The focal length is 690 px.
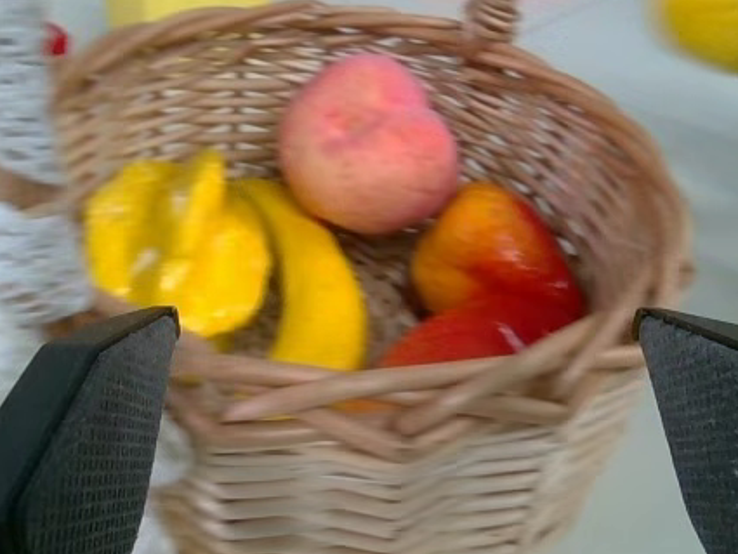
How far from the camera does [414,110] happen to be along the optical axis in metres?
0.25

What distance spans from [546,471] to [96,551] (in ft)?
0.36

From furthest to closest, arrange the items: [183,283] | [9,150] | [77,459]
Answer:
[183,283] > [9,150] > [77,459]

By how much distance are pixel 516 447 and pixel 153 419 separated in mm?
77

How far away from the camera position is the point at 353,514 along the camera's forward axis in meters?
0.14

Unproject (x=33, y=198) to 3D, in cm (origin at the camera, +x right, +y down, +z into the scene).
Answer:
(-5.3, -1.3, 10.7)

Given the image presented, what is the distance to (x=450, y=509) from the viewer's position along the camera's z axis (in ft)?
0.48

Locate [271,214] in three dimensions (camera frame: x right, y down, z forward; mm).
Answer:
(-37, -24, 262)

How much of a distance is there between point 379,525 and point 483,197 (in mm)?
140

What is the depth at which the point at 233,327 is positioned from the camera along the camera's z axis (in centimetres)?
21.6

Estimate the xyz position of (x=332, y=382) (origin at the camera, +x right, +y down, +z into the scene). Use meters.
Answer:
(-0.006, 0.019, 0.120)

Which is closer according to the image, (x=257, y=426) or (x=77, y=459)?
(x=77, y=459)

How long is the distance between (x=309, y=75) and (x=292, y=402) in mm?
185

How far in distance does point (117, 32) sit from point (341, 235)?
0.11 meters

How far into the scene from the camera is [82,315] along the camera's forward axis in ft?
0.41

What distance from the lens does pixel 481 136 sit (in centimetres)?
26.8

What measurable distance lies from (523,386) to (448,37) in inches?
6.61

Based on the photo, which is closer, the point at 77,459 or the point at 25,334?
the point at 77,459

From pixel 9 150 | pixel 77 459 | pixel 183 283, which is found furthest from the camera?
pixel 183 283

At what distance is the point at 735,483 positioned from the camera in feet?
0.26

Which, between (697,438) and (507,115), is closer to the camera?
(697,438)

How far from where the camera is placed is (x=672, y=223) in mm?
180

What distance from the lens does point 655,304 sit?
0.15m
